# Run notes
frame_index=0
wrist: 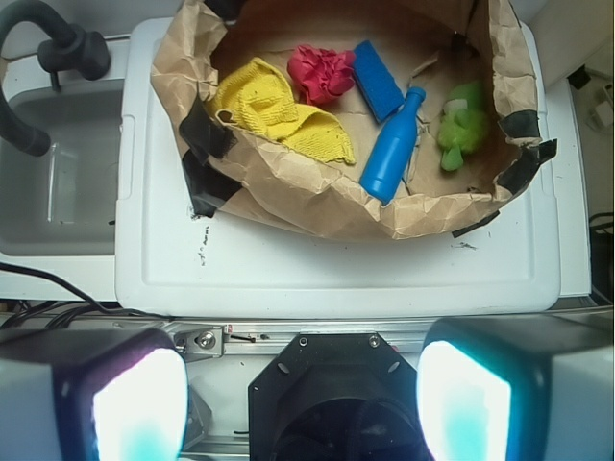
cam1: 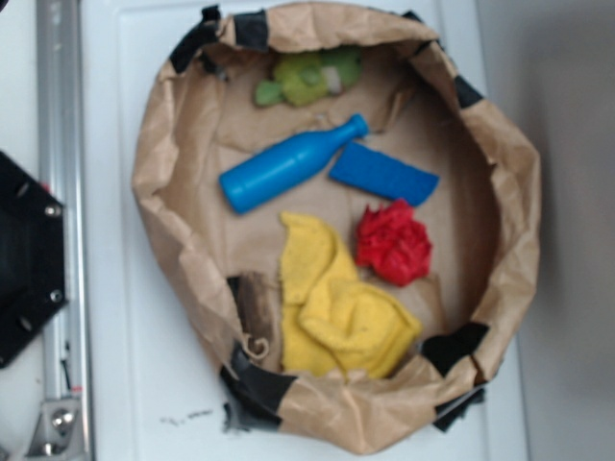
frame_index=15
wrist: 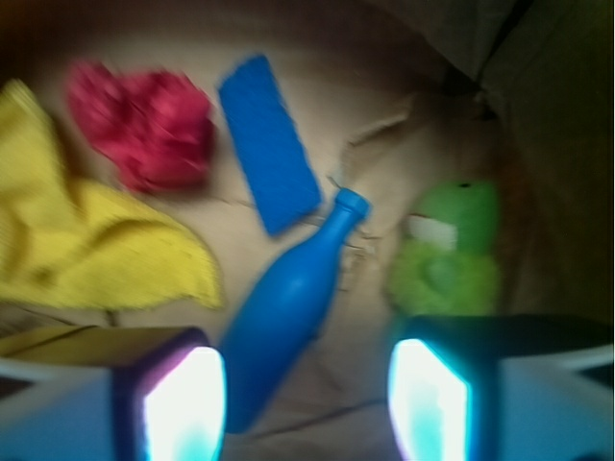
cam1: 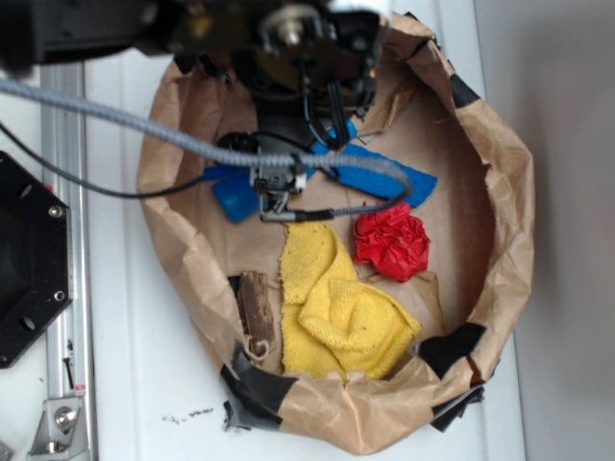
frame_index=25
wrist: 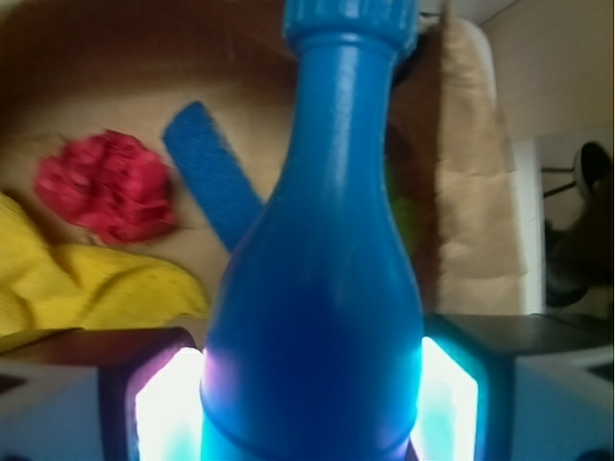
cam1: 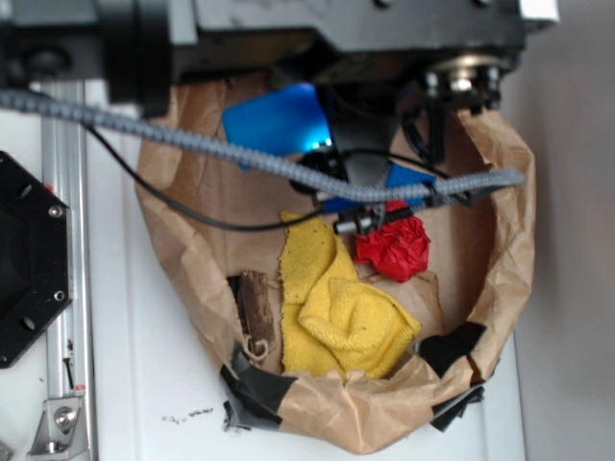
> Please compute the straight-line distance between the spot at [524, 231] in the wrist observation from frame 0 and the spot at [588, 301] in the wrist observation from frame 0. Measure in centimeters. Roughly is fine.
About 9cm.
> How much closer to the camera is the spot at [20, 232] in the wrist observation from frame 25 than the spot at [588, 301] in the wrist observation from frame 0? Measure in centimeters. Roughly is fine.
14cm.
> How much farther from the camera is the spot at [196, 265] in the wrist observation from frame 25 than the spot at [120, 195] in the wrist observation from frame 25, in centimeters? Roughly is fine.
About 5cm.
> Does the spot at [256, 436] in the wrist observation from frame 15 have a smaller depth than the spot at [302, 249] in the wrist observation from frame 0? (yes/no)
Yes.
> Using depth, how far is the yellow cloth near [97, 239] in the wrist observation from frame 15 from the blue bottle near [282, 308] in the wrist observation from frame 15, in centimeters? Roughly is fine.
About 8cm.
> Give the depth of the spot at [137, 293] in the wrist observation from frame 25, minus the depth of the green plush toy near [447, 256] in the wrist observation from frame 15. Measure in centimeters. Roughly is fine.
4cm.
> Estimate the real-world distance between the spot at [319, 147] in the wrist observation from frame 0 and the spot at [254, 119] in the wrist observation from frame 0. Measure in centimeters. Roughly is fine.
About 6cm.
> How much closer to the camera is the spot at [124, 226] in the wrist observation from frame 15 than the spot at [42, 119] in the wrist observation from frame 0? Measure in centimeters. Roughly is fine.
17cm.
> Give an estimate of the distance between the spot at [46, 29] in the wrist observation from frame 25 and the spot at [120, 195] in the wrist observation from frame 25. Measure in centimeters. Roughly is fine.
About 8cm.
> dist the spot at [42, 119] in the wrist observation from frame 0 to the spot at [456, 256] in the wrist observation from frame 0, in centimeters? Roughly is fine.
About 43cm.
